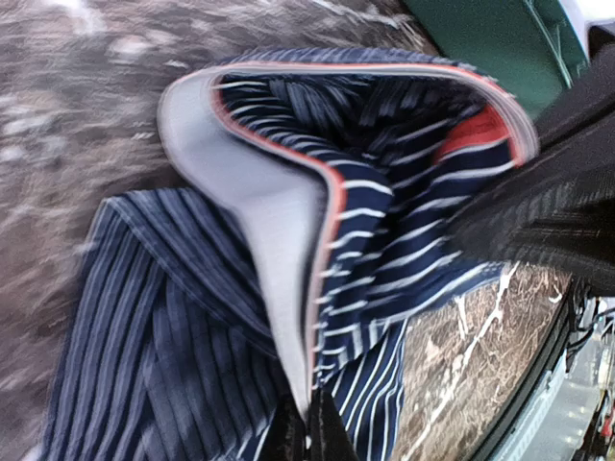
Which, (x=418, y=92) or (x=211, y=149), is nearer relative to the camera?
(x=418, y=92)

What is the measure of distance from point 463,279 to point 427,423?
0.480 ft

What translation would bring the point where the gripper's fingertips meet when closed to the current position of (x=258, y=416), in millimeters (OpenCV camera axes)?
(-18, 17, 20)

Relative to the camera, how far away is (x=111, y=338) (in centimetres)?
10.0

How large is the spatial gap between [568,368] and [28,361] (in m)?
0.566

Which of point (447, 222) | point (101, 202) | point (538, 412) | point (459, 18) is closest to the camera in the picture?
point (447, 222)

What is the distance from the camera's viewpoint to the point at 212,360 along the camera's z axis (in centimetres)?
11.4

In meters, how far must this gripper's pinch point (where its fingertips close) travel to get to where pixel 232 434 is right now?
0.042

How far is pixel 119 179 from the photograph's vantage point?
0.108m

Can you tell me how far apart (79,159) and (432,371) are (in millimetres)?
214

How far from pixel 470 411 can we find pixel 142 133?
274mm

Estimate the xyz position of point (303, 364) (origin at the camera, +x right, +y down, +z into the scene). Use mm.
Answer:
(1, 35, 81)

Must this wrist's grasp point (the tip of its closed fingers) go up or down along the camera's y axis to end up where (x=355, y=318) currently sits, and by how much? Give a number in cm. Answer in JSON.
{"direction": "up", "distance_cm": 2.8}

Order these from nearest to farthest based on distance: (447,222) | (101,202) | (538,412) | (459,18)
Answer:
(447,222) → (101,202) → (459,18) → (538,412)

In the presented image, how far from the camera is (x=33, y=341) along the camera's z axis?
0.285 ft

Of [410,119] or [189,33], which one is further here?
[189,33]

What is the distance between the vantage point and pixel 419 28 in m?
0.203

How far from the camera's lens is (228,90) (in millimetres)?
115

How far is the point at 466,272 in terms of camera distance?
87mm

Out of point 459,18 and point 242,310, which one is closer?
point 242,310

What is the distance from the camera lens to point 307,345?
3.26 inches

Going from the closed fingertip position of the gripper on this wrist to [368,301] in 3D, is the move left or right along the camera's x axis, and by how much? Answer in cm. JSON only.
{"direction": "right", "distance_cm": 1.8}

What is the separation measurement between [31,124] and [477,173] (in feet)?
0.491

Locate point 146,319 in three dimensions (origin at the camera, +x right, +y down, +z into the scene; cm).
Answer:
(-5.4, 3.1, 10.6)

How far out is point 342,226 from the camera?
8.6 centimetres

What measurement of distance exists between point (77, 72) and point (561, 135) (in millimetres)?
163

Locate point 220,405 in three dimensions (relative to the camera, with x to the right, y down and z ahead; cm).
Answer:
(-3.0, 6.6, 11.1)
